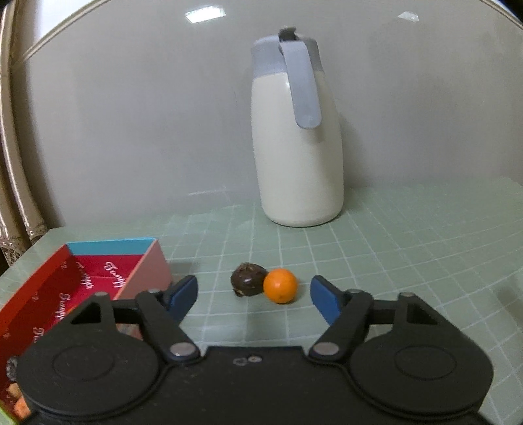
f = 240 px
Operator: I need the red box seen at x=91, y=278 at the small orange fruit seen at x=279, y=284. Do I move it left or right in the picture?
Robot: Right
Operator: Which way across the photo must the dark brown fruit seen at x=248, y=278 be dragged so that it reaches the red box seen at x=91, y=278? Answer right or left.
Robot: Left
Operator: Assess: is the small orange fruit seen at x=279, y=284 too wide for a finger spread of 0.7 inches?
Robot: Yes
